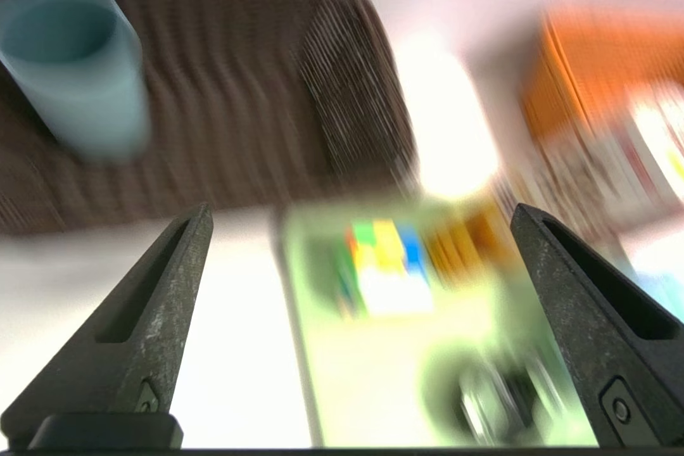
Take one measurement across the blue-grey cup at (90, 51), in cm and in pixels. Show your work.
Physical span ≈ 7.8 cm
Endpoints: (27, 98), (128, 23)
Span in the image = √((128 - 27)² + (98 - 23)²) = 126 px
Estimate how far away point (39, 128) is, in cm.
31.6
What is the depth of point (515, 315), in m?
0.396
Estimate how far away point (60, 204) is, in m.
0.306
